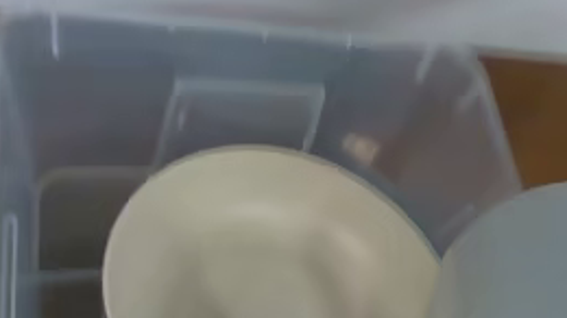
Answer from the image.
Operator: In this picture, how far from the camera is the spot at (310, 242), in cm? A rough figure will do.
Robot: 49cm from the camera.
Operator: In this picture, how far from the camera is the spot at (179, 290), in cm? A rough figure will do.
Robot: 45cm from the camera.
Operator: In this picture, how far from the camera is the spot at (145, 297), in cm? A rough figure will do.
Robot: 42cm from the camera.
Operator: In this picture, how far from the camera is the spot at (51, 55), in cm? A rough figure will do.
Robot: 40cm from the camera.
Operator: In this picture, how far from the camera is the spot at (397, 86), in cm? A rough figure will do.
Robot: 46cm from the camera.
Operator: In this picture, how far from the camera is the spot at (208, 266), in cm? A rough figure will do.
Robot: 47cm from the camera.
